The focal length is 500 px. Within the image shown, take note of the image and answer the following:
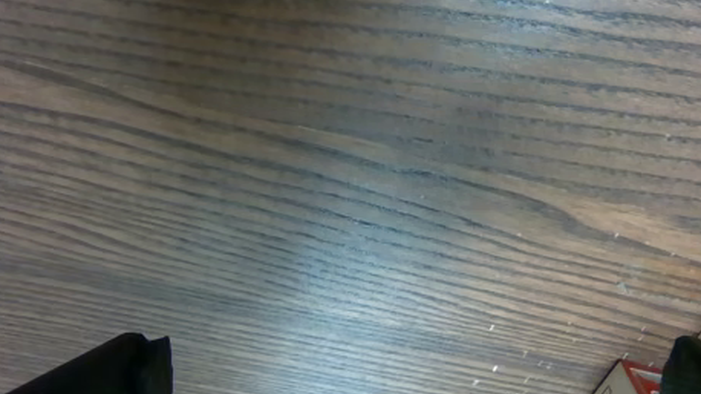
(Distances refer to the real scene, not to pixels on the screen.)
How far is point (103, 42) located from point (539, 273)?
0.161 m

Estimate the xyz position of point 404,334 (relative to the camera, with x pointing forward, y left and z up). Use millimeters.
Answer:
(196, -22, -54)

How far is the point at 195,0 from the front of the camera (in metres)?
0.142

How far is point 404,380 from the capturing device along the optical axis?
20.8 centimetres

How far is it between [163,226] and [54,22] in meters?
0.070

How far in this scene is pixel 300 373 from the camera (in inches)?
8.23

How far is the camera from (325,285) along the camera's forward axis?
187 millimetres

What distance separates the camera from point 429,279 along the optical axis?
182mm

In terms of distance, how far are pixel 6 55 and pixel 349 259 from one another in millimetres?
122

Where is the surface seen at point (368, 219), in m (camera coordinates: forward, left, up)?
(0.171, -0.006, -0.008)

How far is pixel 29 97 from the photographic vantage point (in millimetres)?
159

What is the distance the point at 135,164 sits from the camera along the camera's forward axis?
168 millimetres

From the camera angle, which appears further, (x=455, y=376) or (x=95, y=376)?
(x=455, y=376)

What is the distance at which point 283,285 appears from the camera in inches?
7.39

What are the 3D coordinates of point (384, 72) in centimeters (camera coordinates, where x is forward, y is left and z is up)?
(14.7, -1.0, 3.7)

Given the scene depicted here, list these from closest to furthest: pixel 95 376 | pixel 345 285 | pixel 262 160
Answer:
pixel 95 376, pixel 262 160, pixel 345 285

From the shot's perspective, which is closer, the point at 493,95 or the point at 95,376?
the point at 95,376

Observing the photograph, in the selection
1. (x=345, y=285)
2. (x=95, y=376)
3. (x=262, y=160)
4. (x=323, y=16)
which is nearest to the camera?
(x=95, y=376)

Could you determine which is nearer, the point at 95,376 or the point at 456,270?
the point at 95,376

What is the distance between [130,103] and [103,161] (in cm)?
2.4

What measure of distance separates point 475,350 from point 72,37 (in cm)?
17.5

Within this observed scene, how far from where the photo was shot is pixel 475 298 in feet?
0.606

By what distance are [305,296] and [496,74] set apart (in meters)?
0.105
